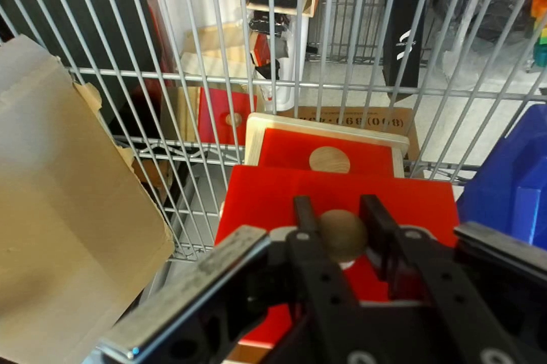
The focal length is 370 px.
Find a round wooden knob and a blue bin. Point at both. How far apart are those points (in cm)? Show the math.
Round wooden knob: at (328, 160), depth ≈ 29.7 cm
Blue bin: at (529, 196), depth ≈ 25.0 cm
Gap in the image plane ≈ 13.1 cm
Depth gap = 29.7 − 25.0 = 4.7 cm
Total distance = √(gap in the image plane² + depth gap²) = √(13.1² + 4.7²) = 13.9 cm
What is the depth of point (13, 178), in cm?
32.3
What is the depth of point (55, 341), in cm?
42.7
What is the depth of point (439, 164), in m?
0.39
